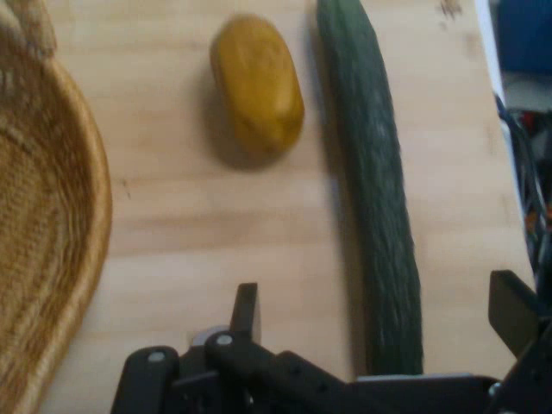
Prompt: From the camera's view, the space between the yellow-brown potato and the cucumber lies on which side of the yellow-brown potato, right or left?
Response: Right.

Prompt: If the image's left-right axis were kept as is, which side of the cucumber would the yellow-brown potato be on: left or right?
Response: Left.

